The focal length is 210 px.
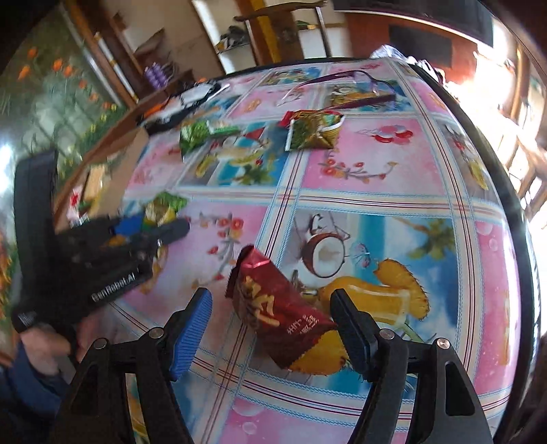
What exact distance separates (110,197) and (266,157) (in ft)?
0.764

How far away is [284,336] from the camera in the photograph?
0.097m

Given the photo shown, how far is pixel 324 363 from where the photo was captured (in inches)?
4.08

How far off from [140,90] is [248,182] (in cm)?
173.2

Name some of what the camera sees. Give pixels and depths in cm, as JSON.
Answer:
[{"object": "dark red snack packet", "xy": [280, 314], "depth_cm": 9.7}, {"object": "green packet", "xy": [164, 207], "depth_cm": 17.5}]

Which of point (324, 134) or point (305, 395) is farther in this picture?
point (324, 134)

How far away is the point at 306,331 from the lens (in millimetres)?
96

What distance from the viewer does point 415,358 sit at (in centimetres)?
5.7

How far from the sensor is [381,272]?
12.1 cm

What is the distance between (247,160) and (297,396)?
220 millimetres

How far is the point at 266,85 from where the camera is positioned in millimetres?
350

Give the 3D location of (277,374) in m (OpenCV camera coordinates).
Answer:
(0.005, 0.084, 0.108)

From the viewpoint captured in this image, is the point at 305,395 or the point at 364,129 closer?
the point at 305,395

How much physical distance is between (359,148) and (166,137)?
34.9 centimetres

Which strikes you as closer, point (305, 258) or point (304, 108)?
point (305, 258)

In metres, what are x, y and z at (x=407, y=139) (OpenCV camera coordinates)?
(0.143, -0.101, 0.167)

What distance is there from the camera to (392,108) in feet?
0.657

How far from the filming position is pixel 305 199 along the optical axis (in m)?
0.169
